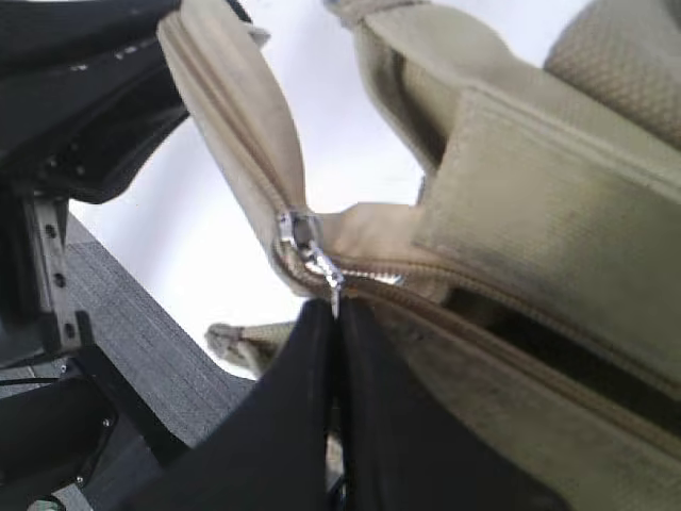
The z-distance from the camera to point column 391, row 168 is 31.7 cm.
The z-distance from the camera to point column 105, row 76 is 14.4 cm.
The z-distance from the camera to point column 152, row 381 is 154.2 cm.
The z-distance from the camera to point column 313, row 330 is 10.2 cm.
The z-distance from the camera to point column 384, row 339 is 9.9 cm.
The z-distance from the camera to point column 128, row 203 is 46.2 cm.
